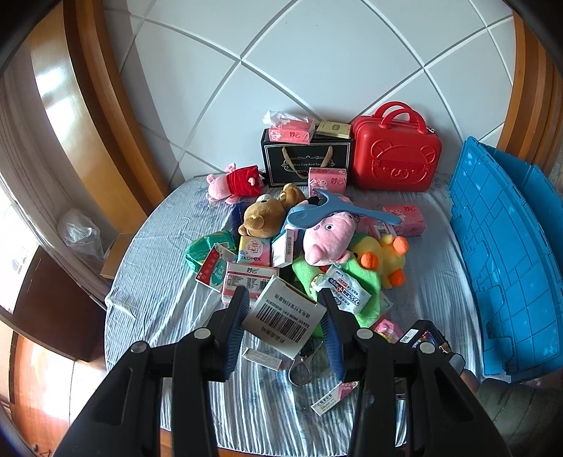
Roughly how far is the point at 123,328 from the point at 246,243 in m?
0.442

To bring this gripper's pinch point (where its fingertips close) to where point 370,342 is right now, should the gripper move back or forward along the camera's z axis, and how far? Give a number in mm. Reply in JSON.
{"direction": "back", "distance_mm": 62}

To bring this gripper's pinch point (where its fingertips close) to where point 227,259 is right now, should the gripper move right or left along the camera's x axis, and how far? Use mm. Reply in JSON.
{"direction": "left", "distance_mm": 134}

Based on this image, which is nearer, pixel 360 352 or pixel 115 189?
pixel 360 352

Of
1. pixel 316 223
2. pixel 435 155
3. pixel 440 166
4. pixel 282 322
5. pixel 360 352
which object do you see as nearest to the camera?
pixel 360 352

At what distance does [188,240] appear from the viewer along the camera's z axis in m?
0.634

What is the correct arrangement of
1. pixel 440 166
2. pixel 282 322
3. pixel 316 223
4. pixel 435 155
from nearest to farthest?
pixel 282 322 < pixel 316 223 < pixel 435 155 < pixel 440 166

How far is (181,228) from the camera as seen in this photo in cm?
67.1

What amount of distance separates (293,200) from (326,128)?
0.285m

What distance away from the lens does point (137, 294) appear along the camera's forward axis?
524mm

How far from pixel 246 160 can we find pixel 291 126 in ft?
1.023

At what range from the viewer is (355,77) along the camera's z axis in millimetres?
515

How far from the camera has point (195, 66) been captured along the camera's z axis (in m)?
0.498

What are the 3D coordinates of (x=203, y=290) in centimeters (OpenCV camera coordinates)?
(-19.7, 13.3, 51.8)

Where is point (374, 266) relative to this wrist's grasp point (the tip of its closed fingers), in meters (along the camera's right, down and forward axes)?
(0.195, 0.024, 0.285)

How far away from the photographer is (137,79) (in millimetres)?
496

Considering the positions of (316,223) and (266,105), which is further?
(266,105)

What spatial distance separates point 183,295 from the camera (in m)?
0.508

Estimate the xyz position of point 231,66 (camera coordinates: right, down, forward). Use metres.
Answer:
(-0.157, -0.544, 0.510)

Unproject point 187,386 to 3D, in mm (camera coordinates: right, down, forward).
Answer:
(-28, 44, 49)

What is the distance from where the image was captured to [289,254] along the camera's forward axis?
1.403 feet

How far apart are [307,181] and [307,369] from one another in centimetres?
56.1

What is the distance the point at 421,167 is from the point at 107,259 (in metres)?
1.452

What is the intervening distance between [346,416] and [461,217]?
1.864 ft

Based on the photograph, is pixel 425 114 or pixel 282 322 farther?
pixel 425 114

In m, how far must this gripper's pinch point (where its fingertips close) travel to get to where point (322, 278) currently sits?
0.299

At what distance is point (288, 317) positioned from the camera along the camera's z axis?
9.7 cm
